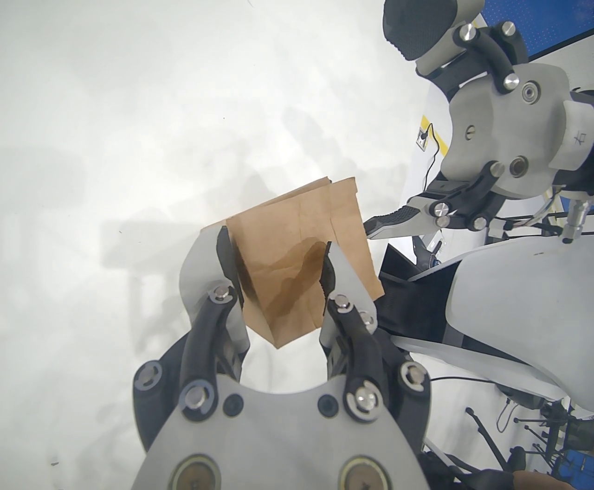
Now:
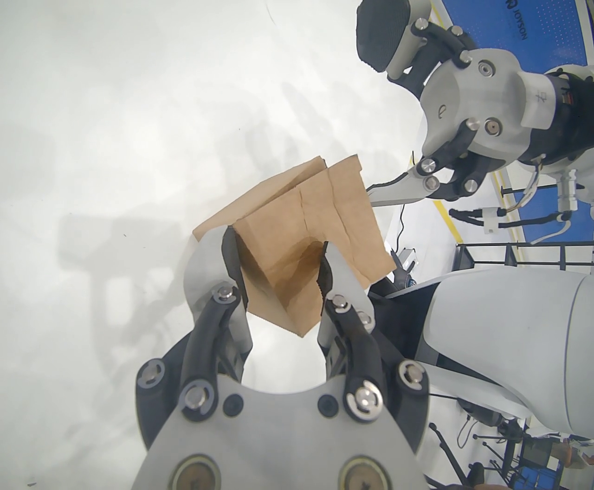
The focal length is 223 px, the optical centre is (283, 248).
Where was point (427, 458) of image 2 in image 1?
[464, 443]
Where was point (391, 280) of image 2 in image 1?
[414, 262]
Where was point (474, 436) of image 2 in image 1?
[515, 420]
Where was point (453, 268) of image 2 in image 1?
[485, 242]
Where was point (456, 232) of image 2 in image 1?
hidden
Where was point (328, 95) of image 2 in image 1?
[318, 72]
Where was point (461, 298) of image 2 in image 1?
[485, 274]
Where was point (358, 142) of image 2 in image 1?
[357, 117]
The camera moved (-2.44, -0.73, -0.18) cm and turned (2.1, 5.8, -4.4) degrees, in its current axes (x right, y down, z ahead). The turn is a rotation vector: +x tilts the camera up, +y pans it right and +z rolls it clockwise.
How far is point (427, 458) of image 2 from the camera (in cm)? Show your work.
Same point in image 1: (464, 443)
Lens distortion: too large to triangulate
Estimated depth ≈ 190.7 cm
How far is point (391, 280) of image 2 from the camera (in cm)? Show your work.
Same point in image 1: (414, 262)
Lens distortion: small
Without the rotation = (414, 262) rotated by (-2.1, -5.8, 4.4) degrees = (384, 278)
Shift in x = 384 − 391 = -7 px, too small to triangulate
Estimated depth ≈ 77.1 cm
